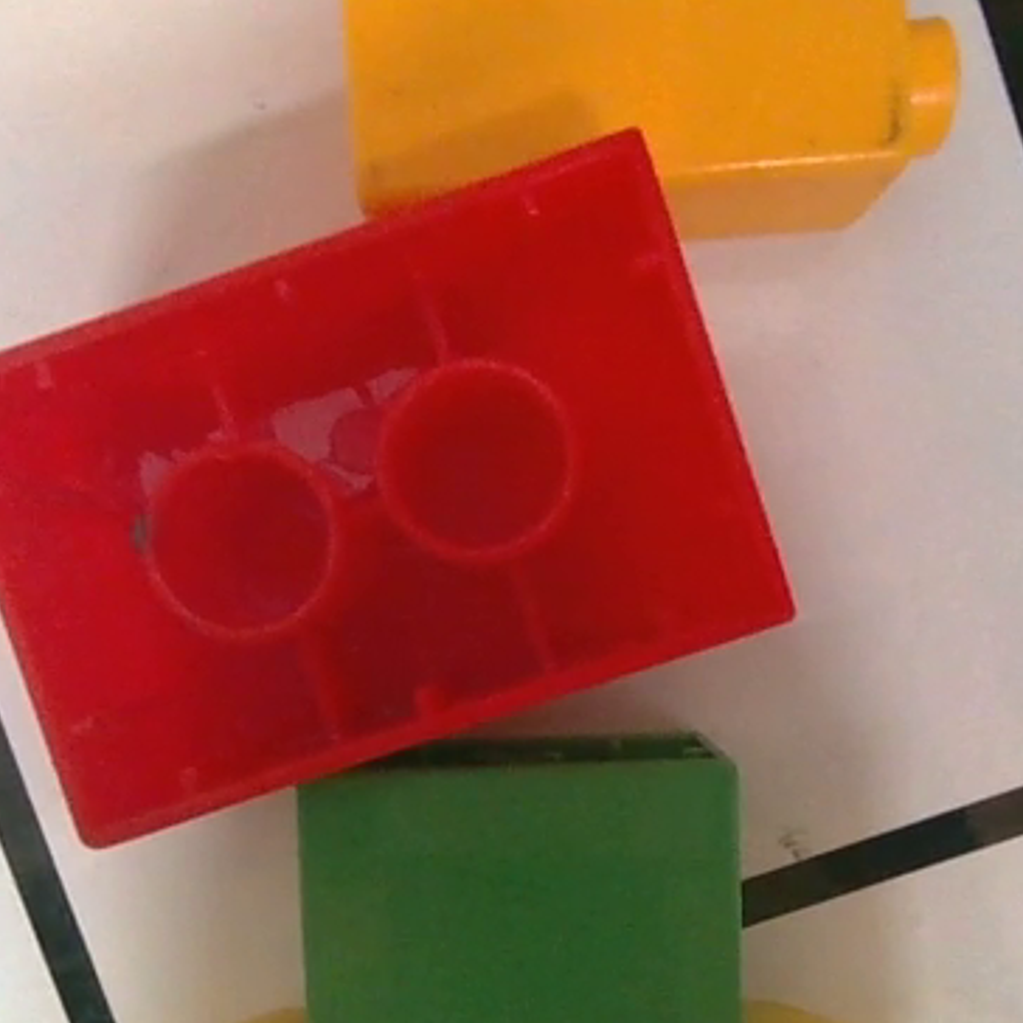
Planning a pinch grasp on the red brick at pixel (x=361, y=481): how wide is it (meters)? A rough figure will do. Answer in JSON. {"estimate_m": 0.03}
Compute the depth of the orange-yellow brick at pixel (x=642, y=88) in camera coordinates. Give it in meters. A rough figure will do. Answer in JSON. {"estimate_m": 0.08}
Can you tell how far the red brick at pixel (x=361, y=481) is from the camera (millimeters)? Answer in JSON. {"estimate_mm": 73}
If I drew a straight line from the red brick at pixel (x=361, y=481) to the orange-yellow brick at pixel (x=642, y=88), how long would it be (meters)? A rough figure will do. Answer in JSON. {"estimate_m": 0.03}
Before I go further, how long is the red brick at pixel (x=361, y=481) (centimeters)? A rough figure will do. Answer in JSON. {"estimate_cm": 5}
